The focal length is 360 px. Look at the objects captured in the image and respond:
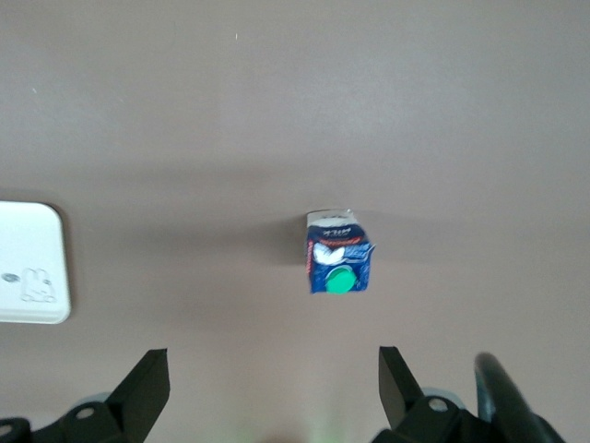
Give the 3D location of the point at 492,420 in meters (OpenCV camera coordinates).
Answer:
(0.056, 0.057, 0.101)

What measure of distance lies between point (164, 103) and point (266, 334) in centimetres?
42.7

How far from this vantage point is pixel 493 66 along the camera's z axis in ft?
1.751

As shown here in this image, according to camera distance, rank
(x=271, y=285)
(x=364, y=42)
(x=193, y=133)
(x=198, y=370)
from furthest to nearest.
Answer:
(x=198, y=370) > (x=271, y=285) > (x=193, y=133) > (x=364, y=42)

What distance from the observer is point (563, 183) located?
0.575m

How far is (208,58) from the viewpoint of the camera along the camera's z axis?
53.6 centimetres

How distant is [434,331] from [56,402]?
735mm

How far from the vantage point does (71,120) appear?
0.560 metres

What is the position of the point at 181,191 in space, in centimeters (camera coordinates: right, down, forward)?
(-19.1, -5.2, 58.5)

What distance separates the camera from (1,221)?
0.594 metres

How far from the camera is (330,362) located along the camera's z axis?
0.660m

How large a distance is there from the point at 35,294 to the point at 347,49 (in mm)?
672

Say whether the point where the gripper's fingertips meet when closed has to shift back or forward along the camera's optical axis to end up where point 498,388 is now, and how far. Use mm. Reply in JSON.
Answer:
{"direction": "back", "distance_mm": 46}

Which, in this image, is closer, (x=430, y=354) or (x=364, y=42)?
(x=364, y=42)

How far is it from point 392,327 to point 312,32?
505 millimetres

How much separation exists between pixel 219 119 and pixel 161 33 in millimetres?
148

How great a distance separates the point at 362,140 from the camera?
0.563m

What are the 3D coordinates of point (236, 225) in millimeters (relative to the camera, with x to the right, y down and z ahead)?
(-102, 4, 598)

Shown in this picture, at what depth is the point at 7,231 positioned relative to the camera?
59.7cm

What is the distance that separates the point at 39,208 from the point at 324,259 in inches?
19.77

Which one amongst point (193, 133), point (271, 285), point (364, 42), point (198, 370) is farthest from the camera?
point (198, 370)

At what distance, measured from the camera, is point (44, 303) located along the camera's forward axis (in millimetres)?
632

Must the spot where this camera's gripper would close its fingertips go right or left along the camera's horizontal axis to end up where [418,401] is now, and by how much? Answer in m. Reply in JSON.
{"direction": "right", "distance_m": 0.048}

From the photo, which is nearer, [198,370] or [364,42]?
[364,42]

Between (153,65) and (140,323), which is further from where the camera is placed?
(140,323)

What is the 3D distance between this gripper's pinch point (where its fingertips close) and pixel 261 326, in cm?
49.8

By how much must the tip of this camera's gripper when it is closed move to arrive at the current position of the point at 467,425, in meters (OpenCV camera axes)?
(0.059, -0.003, -0.064)
